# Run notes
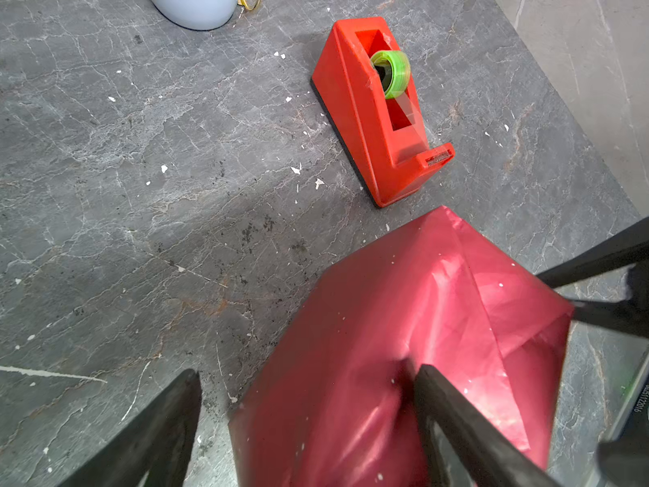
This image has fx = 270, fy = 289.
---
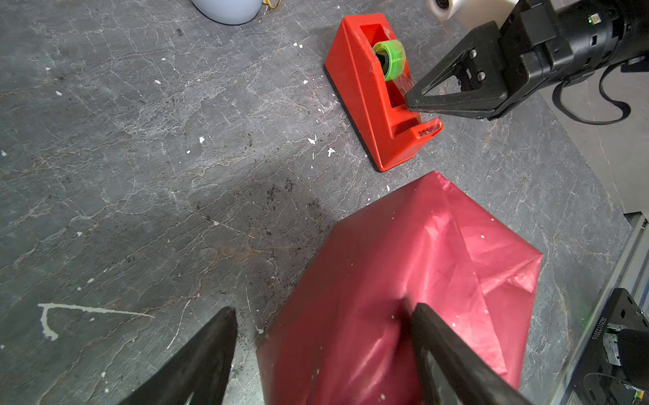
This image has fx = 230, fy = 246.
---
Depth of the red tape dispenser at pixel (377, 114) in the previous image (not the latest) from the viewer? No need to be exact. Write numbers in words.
Twenty-three centimetres

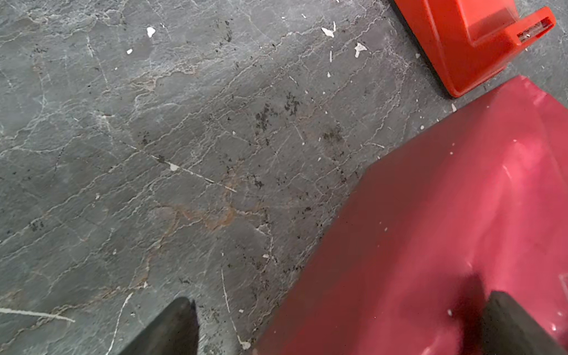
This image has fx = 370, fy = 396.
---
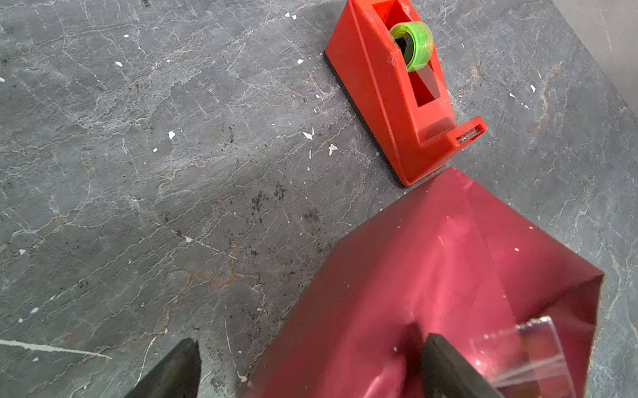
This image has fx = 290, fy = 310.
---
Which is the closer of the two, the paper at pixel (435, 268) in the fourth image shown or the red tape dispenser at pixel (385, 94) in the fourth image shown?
The paper

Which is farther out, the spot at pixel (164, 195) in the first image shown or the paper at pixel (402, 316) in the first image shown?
The spot at pixel (164, 195) in the first image shown

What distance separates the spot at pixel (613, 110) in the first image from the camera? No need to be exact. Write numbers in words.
Forty-eight centimetres

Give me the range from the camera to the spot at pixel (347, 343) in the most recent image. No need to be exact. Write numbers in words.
Nine centimetres

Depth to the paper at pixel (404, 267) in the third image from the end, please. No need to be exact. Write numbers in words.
Ten centimetres

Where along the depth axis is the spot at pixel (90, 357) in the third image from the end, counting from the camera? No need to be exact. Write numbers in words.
Fifteen centimetres

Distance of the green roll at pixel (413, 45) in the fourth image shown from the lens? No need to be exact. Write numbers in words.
Twenty-three centimetres

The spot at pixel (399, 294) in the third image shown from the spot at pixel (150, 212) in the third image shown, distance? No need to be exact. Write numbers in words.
Fifteen centimetres

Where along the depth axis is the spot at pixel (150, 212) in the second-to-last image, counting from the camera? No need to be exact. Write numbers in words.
Twenty-one centimetres

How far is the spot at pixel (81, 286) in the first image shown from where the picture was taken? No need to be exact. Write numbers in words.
Seventeen centimetres

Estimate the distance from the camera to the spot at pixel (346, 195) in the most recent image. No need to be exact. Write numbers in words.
Twenty-five centimetres

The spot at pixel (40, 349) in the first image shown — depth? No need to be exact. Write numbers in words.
Sixteen centimetres

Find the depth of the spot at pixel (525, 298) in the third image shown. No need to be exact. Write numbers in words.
Nine centimetres

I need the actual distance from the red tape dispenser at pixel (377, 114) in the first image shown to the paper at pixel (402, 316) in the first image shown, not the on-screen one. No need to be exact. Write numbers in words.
Eighteen centimetres

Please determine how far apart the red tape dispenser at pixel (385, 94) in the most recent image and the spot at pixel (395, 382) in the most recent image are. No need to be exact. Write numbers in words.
Twenty-one centimetres

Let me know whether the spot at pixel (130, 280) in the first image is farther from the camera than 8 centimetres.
Yes

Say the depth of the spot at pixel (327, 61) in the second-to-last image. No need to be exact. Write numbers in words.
Twenty-four centimetres

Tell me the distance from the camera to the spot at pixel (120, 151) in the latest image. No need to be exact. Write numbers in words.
Twenty centimetres

